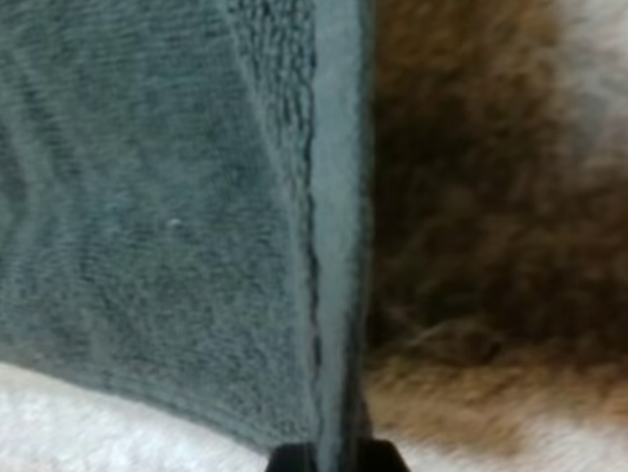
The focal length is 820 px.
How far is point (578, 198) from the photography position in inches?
5.26

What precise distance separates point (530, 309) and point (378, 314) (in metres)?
0.029

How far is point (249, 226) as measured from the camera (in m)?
0.140

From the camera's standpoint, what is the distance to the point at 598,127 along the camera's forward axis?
130 millimetres

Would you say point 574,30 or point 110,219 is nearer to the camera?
point 574,30

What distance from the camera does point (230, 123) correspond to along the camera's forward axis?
0.442ft

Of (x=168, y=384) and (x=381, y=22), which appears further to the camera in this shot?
(x=168, y=384)

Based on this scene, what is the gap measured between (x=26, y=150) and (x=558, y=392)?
0.372ft

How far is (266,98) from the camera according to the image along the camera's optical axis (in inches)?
4.88

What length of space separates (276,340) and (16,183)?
2.79 inches

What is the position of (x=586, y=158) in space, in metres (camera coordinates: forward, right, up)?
(0.131, 0.043, 0.012)

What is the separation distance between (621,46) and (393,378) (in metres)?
0.076

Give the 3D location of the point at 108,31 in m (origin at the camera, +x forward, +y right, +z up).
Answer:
(0.144, -0.035, 0.035)

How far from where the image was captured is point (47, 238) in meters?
0.173

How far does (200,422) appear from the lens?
6.57 inches

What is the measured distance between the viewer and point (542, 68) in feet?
0.428

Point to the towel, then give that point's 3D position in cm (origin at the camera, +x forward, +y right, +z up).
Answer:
(127, 180), at (15.4, -3.5, 1.0)
